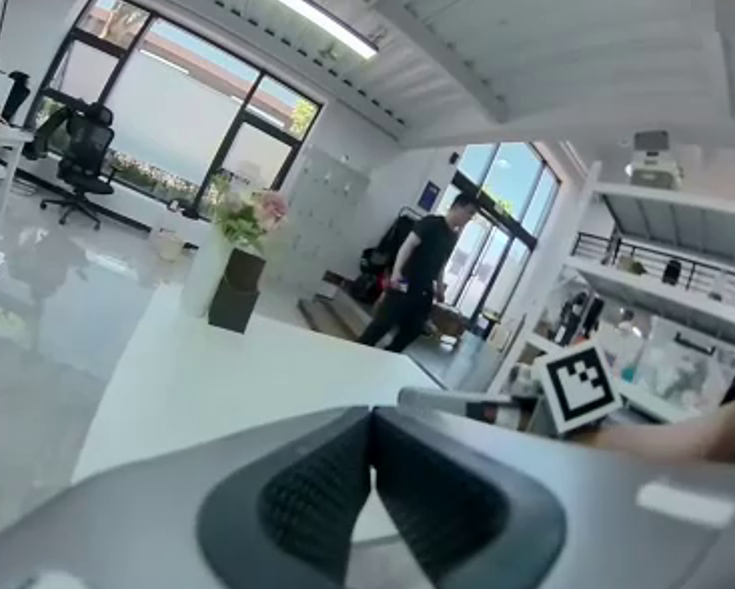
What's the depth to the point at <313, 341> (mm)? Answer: ~780 mm.
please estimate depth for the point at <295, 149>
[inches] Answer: ~144.8 in.
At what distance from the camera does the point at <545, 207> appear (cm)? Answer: ~516.8 cm.
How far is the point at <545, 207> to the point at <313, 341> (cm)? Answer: ~593.3 cm.
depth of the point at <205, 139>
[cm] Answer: ~314.7 cm.
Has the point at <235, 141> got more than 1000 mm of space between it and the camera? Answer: Yep.
